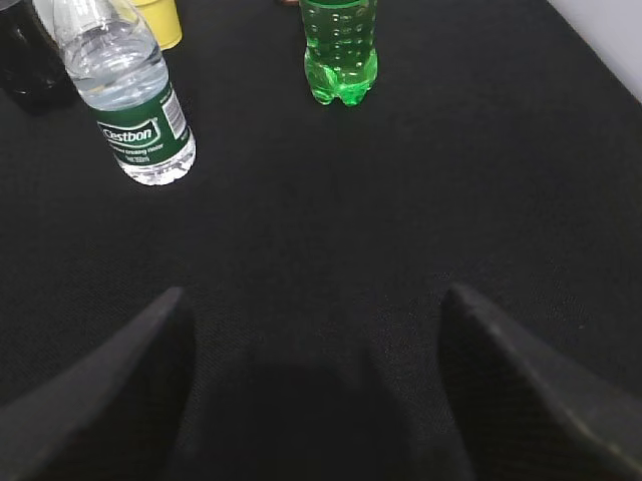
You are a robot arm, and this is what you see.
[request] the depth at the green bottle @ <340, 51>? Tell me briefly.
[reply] 0.376 meters.
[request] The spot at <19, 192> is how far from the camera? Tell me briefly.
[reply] Looks like 0.372 meters.
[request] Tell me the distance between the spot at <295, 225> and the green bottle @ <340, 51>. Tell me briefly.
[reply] Estimated: 0.141 meters.
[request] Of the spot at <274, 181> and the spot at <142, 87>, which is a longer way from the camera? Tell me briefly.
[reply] It would be the spot at <274, 181>.
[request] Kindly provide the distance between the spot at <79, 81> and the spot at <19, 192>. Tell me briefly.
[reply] Straight line: 0.127 meters.
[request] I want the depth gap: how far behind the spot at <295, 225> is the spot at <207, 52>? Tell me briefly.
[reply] Roughly 0.115 meters.
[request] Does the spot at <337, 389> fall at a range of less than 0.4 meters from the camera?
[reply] Yes
